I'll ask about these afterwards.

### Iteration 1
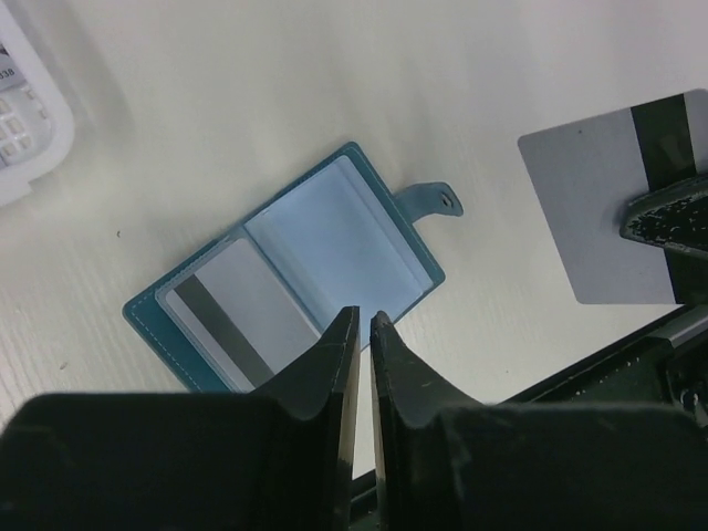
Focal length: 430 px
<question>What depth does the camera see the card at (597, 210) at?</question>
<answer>About 150 mm.</answer>

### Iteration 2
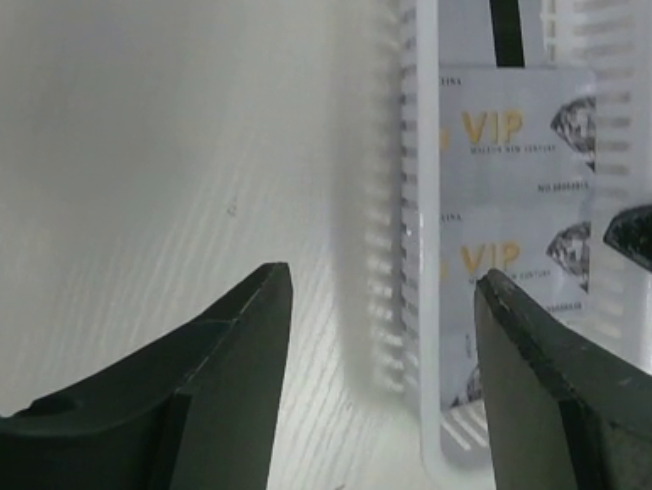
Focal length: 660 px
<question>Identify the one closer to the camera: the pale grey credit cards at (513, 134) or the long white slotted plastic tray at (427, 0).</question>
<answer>The long white slotted plastic tray.</answer>
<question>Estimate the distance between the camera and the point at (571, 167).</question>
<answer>About 265 mm.</answer>

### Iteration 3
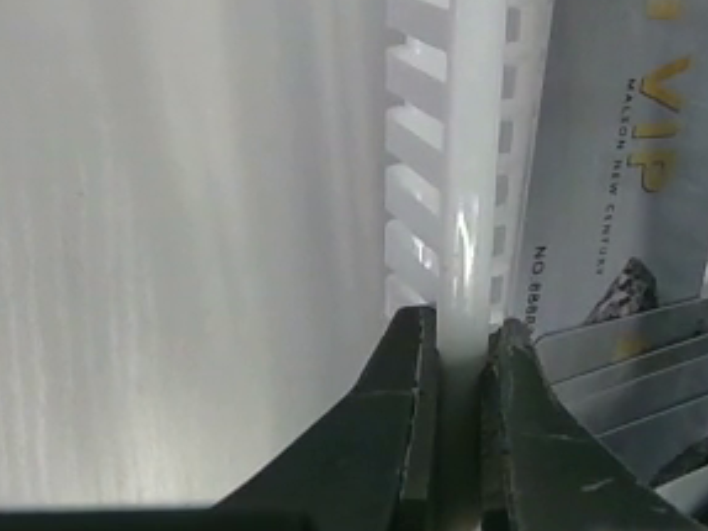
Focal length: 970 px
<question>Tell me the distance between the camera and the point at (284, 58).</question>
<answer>About 231 mm.</answer>
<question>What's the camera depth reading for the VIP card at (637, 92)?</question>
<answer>About 168 mm.</answer>
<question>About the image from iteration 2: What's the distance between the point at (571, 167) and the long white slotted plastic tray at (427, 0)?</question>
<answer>About 105 mm.</answer>

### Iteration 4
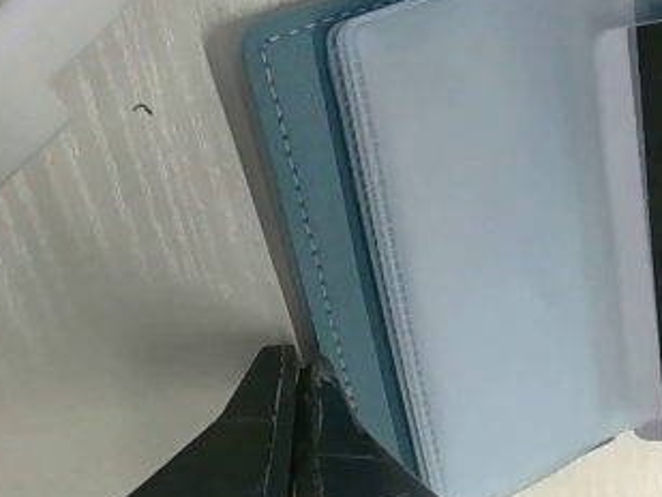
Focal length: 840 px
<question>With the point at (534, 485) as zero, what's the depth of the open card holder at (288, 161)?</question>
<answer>About -40 mm.</answer>
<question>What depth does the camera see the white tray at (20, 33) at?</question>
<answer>About 85 mm.</answer>
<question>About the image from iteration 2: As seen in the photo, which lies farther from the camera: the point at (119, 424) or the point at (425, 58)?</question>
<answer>The point at (425, 58).</answer>
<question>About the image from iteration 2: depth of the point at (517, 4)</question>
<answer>About 247 mm.</answer>
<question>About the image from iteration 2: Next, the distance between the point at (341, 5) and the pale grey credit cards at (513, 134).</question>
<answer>About 84 mm.</answer>
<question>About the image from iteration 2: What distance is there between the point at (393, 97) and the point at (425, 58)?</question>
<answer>About 38 mm.</answer>
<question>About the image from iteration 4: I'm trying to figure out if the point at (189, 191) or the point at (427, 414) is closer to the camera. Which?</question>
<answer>The point at (189, 191).</answer>
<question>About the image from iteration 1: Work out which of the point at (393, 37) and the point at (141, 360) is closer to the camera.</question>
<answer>The point at (141, 360).</answer>
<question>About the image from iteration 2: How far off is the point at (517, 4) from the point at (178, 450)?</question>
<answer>About 226 mm.</answer>
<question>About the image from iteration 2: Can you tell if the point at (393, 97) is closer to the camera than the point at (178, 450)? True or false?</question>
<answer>False.</answer>
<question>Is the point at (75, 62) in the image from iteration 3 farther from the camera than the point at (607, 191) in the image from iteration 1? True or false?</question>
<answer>True.</answer>
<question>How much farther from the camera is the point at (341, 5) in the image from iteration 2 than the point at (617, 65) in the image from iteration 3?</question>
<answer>67 mm.</answer>
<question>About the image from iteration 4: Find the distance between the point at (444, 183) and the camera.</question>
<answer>About 145 mm.</answer>
